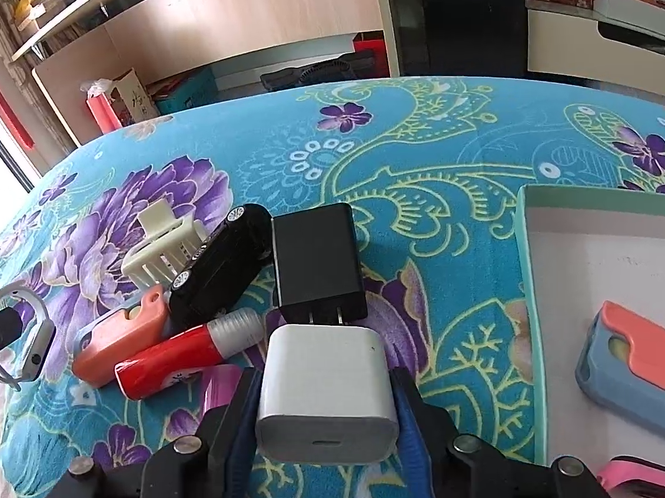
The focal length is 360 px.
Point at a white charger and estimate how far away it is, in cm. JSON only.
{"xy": [325, 407], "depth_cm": 9.5}
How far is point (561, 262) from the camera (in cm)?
15.0
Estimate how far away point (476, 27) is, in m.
0.813
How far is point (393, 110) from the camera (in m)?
0.250
